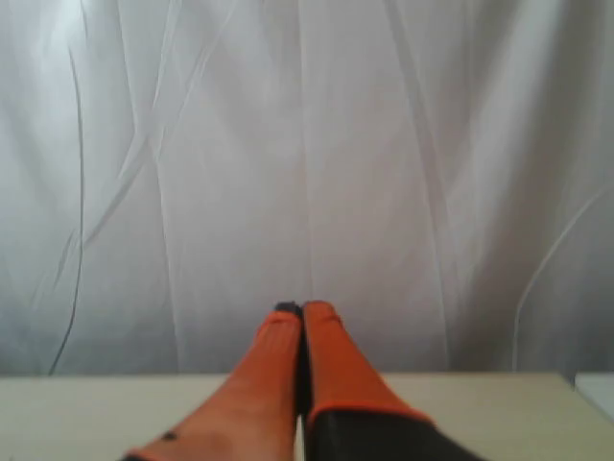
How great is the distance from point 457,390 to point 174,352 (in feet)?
1.591

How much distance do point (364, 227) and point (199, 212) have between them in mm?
277

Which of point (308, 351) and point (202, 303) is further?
point (202, 303)

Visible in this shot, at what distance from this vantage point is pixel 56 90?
750 millimetres

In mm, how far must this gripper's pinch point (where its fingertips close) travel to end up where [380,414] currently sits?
51

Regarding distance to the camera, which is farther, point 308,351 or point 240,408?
point 308,351

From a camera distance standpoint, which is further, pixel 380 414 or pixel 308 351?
pixel 308 351

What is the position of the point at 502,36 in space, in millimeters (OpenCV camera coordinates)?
(297, -265, 722)

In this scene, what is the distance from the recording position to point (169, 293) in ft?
2.717

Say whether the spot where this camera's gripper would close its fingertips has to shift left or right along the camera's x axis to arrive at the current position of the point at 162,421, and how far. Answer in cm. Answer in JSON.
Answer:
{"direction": "left", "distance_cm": 18.2}

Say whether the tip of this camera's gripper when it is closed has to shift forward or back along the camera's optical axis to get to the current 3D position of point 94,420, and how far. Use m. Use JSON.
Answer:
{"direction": "forward", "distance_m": 0.492}

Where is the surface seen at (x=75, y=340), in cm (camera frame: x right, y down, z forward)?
(-41.0, 23.0, 84.9)

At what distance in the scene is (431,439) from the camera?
65 millimetres

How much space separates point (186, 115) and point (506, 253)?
1.877 ft

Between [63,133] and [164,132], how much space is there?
0.162 m

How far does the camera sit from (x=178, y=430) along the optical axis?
0.211 ft

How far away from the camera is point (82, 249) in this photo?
2.658 feet

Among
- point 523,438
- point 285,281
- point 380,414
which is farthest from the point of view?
point 285,281

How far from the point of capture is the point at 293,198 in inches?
30.81

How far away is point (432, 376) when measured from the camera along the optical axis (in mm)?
714

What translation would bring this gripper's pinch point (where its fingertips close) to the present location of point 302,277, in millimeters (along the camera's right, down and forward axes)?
(-5, 82, 695)

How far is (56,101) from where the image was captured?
0.754 m

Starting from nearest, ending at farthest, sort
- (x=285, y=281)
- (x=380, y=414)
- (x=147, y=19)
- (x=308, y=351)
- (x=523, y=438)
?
1. (x=380, y=414)
2. (x=308, y=351)
3. (x=523, y=438)
4. (x=147, y=19)
5. (x=285, y=281)

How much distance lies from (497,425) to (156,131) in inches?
25.18

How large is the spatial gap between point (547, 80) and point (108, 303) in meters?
0.804

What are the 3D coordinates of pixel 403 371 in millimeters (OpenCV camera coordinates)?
(174, 285, 847)

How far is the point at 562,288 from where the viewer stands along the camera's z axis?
809 mm
